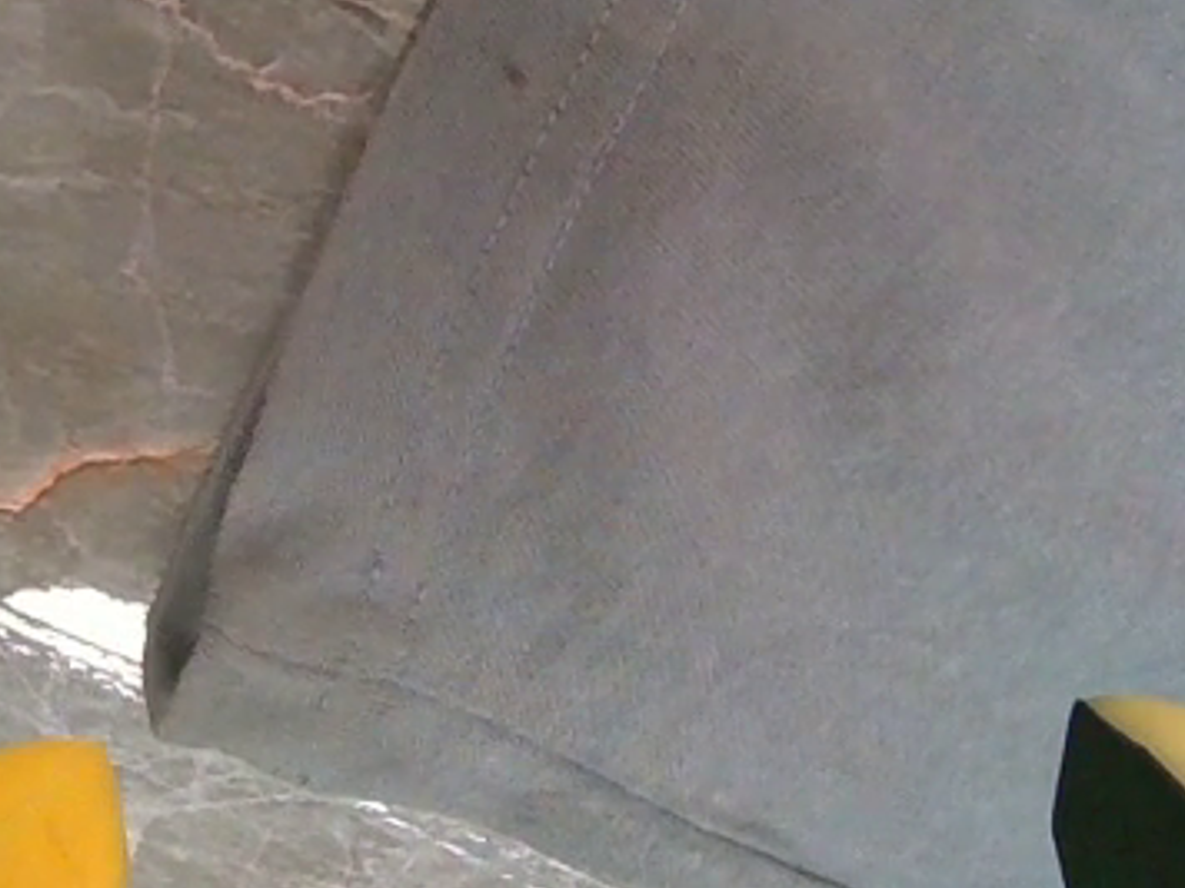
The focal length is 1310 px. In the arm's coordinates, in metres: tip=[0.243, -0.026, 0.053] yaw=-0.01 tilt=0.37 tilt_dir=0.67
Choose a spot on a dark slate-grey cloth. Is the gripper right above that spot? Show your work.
Dark slate-grey cloth: at (996, 224)
Where the gripper would land: (463, 532)
Offset right in the picture ≈ 0.061 m
Offset up in the picture ≈ 0.029 m
Picture right, in the arm's axes = (cos(yaw), sin(yaw)) = (cos(-0.01), sin(-0.01)) = (1.000, -0.010)
Picture up, in the arm's axes = (-sin(yaw), cos(yaw)) = (0.010, 1.000)
Move = offset right * picture right + offset up * picture up = 0.061 * (1.000, -0.010) + 0.029 * (0.010, 1.000) = (0.061, 0.028) m
Goal = tip + move = (0.243, -0.026) + (0.061, 0.028) = (0.304, 0.002) m
Distance to move = sqrt(0.061^2 + 0.028^2) = 0.067 m
Lined up (within 0.02 m)? 0.067 >= 0.02, so no
